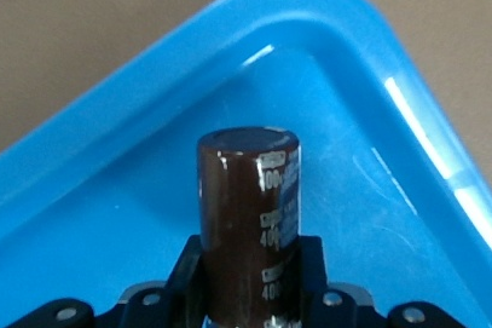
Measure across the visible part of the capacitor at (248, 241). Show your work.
Physical size ≈ 2.8 cm
Endpoints: (200, 241), (297, 241)
Size in the image = 297 - 200 = 97 px
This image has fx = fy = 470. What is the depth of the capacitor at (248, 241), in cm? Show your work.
Distance from the camera = focal length × physical size / size in the image = 470 × 2.8 / 97 = 13.6 cm
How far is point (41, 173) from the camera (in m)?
0.144
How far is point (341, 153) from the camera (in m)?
0.181
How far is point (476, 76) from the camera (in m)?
0.180
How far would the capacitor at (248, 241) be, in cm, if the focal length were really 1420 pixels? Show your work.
Distance from the camera = focal length × physical size / size in the image = 1420 × 2.8 / 97 = 41.0 cm
